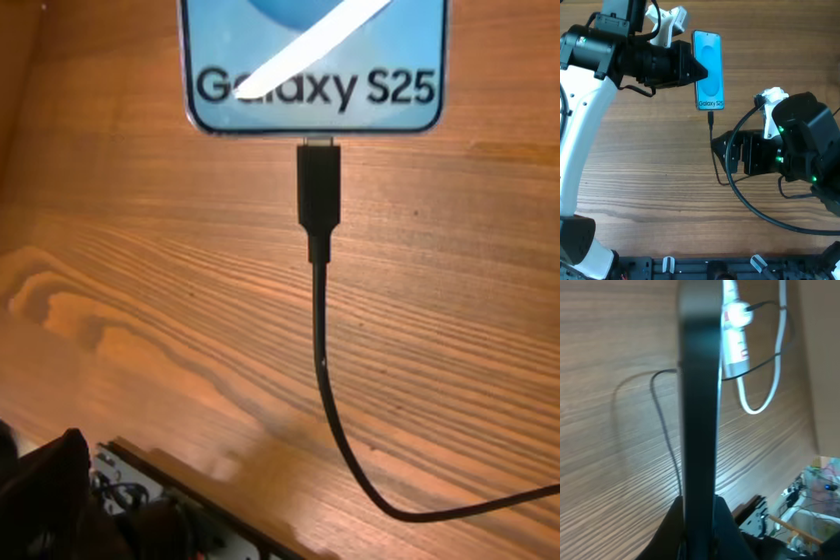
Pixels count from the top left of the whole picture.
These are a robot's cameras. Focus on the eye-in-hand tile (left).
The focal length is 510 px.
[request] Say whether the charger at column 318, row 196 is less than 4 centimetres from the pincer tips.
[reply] no
